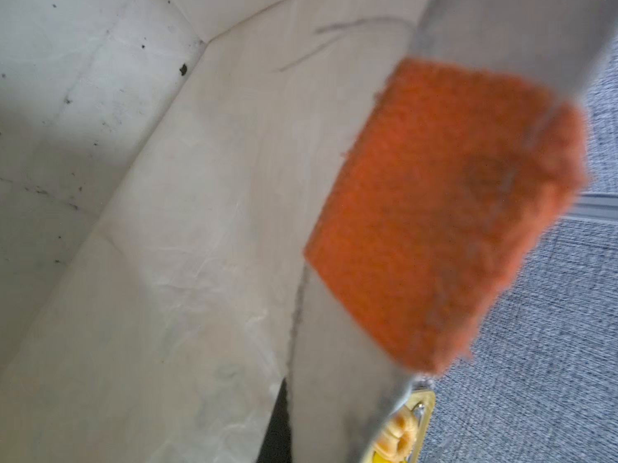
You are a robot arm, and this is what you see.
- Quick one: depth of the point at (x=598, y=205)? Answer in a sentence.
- The picture puts the point at (x=598, y=205) at a depth of 52.0 cm.
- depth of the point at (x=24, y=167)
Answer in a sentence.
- In camera coordinates, the point at (x=24, y=167) has a depth of 16.2 cm.
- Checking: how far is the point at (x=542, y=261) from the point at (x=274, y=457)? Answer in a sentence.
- From the point at (x=542, y=261) to the point at (x=274, y=457) it is 69.0 cm.
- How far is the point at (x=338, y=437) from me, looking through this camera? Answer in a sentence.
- Measured from the camera, the point at (x=338, y=437) is 6.7 cm away.
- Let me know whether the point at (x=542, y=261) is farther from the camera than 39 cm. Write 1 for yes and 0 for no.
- 1
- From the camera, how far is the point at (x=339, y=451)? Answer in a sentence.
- The point at (x=339, y=451) lies at roughly 6.6 cm from the camera.
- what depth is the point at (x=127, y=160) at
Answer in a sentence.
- The camera sees the point at (x=127, y=160) at a depth of 19.4 cm.
